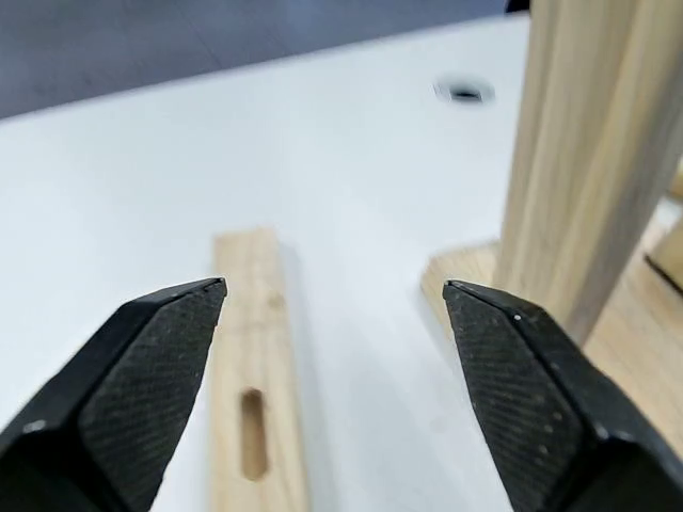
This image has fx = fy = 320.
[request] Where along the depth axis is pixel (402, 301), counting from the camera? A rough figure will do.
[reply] 17 cm
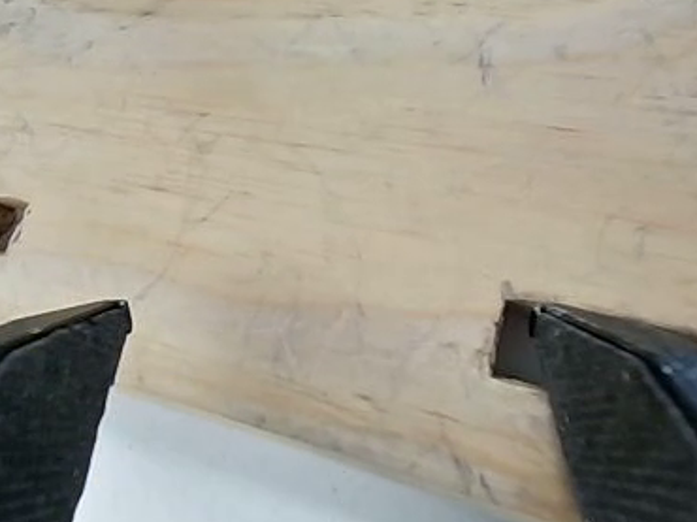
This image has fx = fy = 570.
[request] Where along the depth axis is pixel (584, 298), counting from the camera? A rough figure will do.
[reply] 10 cm
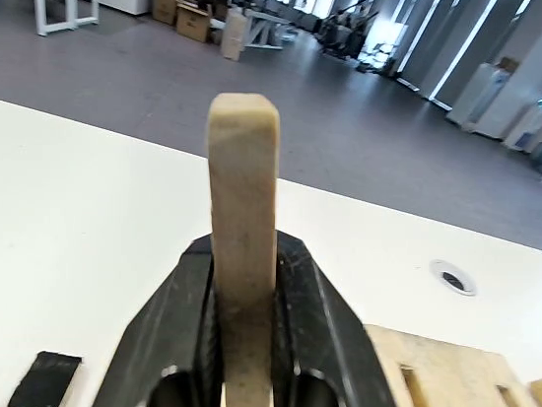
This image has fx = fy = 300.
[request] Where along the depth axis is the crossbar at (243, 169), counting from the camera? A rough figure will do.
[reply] 6 cm
